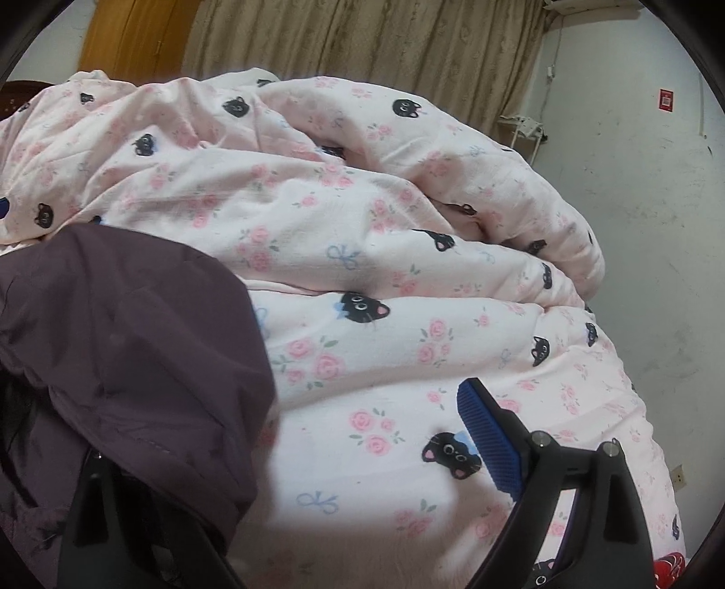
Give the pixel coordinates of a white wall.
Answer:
(657,227)

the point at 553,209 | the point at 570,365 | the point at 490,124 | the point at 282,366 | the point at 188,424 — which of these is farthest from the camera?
the point at 490,124

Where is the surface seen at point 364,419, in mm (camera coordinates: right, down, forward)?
(4, 60, 137)

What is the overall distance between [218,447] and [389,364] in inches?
3.72

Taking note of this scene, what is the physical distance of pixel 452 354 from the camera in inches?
6.29

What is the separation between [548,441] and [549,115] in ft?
6.437

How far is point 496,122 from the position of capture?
1.345m

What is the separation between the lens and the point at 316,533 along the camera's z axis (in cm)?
8.5

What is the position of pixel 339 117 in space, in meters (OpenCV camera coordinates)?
(-0.015, -0.173, 0.216)

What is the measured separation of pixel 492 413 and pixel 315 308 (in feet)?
0.344

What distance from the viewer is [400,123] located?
20.7 cm

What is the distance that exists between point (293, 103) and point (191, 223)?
0.561 feet

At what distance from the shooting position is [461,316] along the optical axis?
0.168 meters

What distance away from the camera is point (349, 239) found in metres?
0.159

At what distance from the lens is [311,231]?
15.8 cm

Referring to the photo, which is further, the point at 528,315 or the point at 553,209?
the point at 553,209

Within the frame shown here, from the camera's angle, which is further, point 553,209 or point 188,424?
point 553,209

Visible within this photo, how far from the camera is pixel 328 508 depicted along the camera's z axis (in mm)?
96
